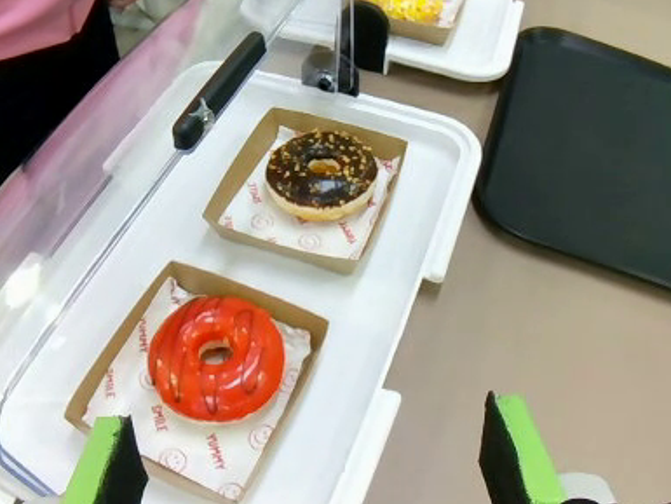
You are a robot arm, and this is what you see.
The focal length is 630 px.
> Tell me the distance from the viewpoint to the chocolate-brown donut at <319, 173>. Answer in inches.
20.8
> Which is nearer to the camera, would you say: the brown cardboard holder at <110, 370> or point <302, 246>?
brown cardboard holder at <110, 370>
> From this vantage point, how far off is the worktop at <576, 363>, in inches?
18.2
> Tell me how far into the scene the white paper liner at <199, 456> sits, measured from the camera. Answer in inches.
15.8
> When you look at this picture and think about how far things are from the camera, which would you say is nearer, the tray at <609, 150> or point <72, 377>?
point <72, 377>
> Can you estimate how far the white paper liner at <199, 456> is from the tray at <609, 150>, in inches?
19.2
